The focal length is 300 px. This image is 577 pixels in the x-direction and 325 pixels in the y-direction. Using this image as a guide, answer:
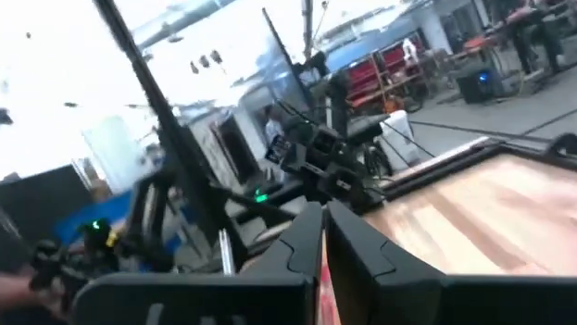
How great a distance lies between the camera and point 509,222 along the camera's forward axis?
1.836ft

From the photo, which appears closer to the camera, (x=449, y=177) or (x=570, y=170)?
(x=570, y=170)

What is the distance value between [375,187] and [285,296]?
2.824ft

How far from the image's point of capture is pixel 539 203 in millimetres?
577

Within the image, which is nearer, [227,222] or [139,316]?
[139,316]

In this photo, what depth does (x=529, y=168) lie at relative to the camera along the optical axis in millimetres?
723

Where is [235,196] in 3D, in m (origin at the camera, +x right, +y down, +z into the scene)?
(-0.163, 0.106, 0.932)

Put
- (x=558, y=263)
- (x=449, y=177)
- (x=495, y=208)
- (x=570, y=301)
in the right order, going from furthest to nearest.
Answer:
(x=449, y=177), (x=495, y=208), (x=558, y=263), (x=570, y=301)

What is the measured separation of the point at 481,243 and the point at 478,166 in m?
0.42

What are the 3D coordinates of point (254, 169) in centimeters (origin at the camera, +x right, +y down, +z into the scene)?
(-28.9, 6.3, 255.2)

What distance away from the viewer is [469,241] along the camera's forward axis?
563 mm

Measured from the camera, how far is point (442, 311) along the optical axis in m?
0.04

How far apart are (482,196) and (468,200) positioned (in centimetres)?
3.3

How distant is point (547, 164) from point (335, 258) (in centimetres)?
87.5

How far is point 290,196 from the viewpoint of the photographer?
1.37 meters

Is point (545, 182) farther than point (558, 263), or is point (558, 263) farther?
point (545, 182)

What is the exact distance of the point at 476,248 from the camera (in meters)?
0.53

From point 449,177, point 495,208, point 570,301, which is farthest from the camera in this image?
point 449,177

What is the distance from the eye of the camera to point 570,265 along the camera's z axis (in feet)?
1.33

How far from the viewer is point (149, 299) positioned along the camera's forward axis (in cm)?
3.4

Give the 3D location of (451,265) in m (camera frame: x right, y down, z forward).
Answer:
(0.287, 0.181, 0.517)

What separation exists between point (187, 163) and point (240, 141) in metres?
1.61

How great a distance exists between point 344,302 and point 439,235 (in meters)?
0.63
